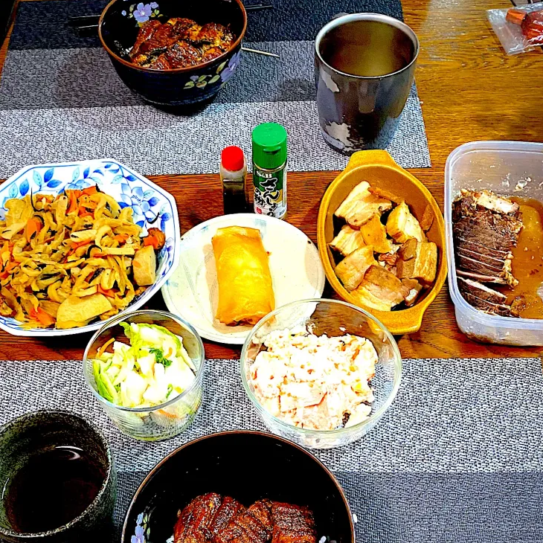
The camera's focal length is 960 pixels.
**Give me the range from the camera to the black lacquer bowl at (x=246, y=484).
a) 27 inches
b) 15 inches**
a

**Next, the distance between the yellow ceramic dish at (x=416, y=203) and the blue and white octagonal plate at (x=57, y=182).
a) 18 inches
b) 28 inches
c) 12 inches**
c

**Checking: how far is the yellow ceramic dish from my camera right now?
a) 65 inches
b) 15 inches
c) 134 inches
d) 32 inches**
d

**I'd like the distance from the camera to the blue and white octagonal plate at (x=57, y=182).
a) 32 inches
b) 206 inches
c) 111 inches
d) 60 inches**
a

